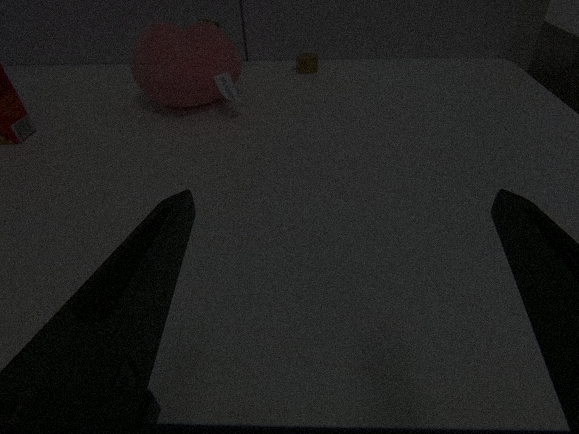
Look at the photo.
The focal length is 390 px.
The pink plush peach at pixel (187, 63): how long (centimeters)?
~12.0 cm
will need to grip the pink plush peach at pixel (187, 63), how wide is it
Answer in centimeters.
~8.5 cm
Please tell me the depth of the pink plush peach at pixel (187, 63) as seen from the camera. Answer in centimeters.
~40.8 cm
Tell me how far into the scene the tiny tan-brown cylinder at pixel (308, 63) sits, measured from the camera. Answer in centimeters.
~54.0 cm
